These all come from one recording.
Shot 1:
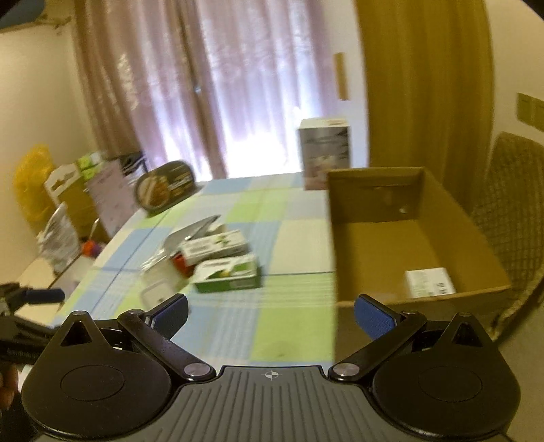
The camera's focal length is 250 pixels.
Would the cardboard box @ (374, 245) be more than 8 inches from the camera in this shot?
yes
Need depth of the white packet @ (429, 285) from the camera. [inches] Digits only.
13.0
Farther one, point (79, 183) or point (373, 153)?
point (79, 183)
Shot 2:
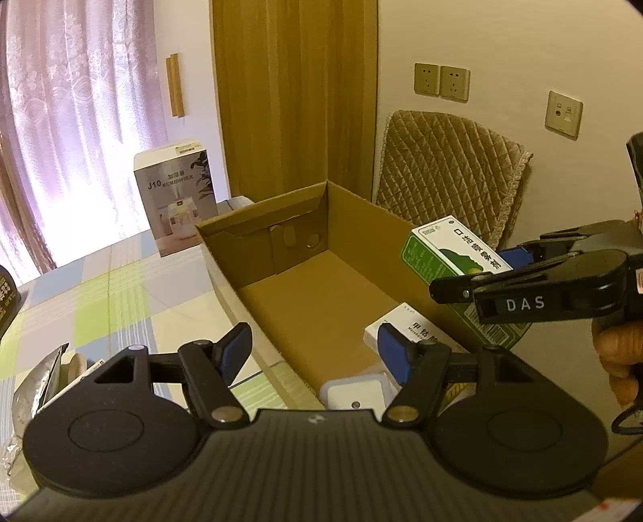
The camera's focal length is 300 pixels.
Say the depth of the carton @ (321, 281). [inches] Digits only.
17.9
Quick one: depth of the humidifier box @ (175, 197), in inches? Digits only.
18.6
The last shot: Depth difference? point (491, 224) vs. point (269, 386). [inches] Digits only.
11.4
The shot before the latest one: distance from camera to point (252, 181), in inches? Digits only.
31.7
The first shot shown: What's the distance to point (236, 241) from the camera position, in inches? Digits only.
19.8
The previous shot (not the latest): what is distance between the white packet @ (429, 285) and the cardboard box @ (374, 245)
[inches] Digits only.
6.2
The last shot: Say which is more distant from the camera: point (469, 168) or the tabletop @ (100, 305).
point (469, 168)
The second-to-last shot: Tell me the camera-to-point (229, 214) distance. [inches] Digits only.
25.9
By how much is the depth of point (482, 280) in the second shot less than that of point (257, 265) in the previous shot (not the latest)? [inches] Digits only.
13.1
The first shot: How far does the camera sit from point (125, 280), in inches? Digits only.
19.7
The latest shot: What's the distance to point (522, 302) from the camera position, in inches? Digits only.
4.6
